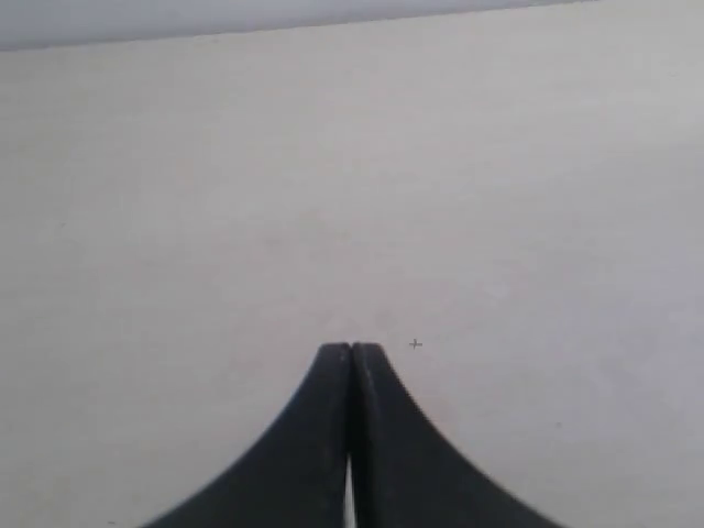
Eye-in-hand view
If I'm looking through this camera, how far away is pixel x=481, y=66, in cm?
Maybe 58 cm.
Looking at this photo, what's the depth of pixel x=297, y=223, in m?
Its depth is about 0.44 m.
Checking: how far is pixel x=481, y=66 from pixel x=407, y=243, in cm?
I get 26 cm.
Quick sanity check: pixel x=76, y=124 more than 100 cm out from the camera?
No.
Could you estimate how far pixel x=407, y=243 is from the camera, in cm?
43 cm from the camera.
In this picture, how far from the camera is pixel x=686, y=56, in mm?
About 621 mm from the camera.
